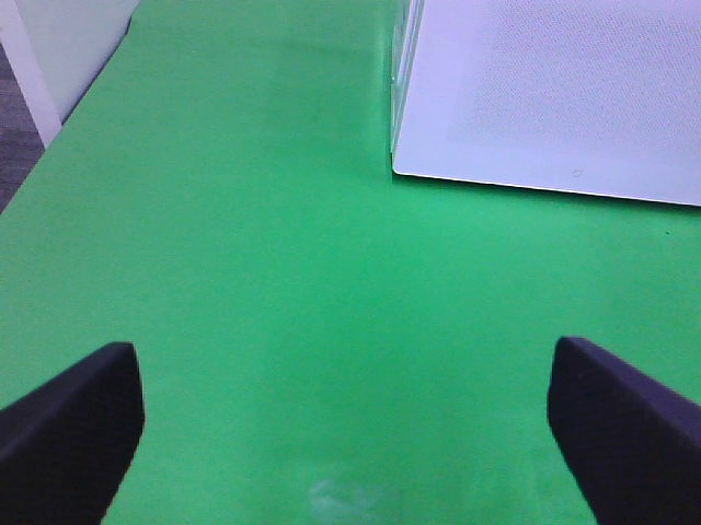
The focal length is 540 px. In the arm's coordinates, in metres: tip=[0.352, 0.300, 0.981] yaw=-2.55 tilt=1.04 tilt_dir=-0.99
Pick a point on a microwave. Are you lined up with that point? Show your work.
Microwave: pixel (547, 100)
Spot straight below the gripper: below the image
Gap right in the image: about 0.178 m
Gap up in the image: about 0.335 m
Image right, in the arm's axes = (cos(yaw), sin(yaw)) = (cos(-2.55), sin(-2.55)) = (-0.830, -0.558)
Image up, in the arm's axes = (-sin(yaw), cos(yaw)) = (0.558, -0.830)
Move = gap right * image right + gap up * image up = 0.178 * (-0.830, -0.558) + 0.335 * (0.558, -0.830) = (0.039, -0.377) m
New position = tip + move = (0.352, 0.300) + (0.039, -0.377) = (0.391, -0.077) m
Distance to move = sqrt(0.039^2 + (-0.377)^2) = 0.379 m
Lined up (within 0.02 m)? 0.379 >= 0.02, so no
